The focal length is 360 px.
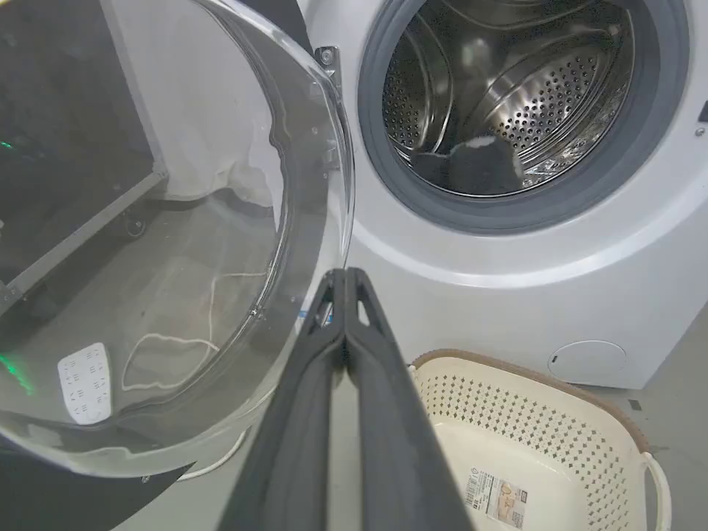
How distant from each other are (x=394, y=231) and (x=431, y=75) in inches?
15.54

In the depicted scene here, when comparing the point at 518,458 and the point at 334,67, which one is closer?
the point at 334,67

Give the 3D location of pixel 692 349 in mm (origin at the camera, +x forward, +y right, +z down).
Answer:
(696, 667, 168)

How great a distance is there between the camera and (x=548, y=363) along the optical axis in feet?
1.99

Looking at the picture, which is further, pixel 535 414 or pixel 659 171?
pixel 535 414

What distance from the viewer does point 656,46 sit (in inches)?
13.12

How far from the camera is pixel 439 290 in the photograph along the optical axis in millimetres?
548

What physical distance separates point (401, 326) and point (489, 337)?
0.468 feet

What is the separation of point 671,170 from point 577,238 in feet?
0.41

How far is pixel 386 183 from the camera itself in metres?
0.48

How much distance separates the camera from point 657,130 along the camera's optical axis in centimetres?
37.7

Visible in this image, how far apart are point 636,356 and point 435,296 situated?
33.1 centimetres

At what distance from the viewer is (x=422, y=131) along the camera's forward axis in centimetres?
78.1

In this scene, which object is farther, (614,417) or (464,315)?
(464,315)

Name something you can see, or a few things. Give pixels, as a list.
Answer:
- big clear glass bowl (101,243)

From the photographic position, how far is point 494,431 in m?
0.58

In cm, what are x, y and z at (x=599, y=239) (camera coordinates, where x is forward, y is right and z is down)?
(46.7, 32.0, -3.4)

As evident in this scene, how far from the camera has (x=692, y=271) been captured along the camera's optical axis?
451 mm
